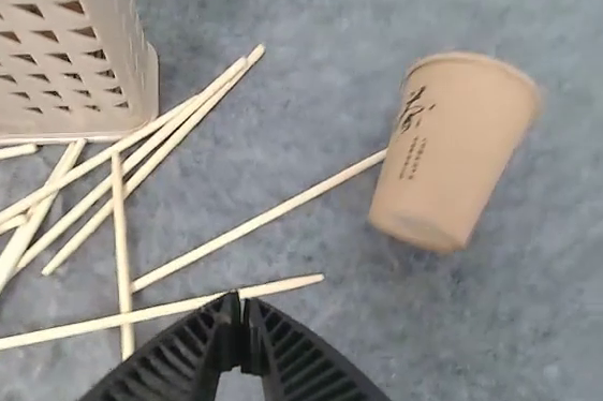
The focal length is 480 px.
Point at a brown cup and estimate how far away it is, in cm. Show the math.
Pixel: (470, 106)
Edges: (399, 238), (489, 58)
Apparent span = √((489 − 399)² + (238 − 58)²) = 201 px
Actual span ≈ 10.5 cm
Distance from the camera = focal length × actual span ÷ apparent span = 480 × 10.5 ÷ 201 = 25.1 cm
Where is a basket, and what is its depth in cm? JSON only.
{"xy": [35, 58], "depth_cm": 22.3}
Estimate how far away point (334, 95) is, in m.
0.320
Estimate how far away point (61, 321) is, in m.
0.271
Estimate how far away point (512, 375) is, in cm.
27.3
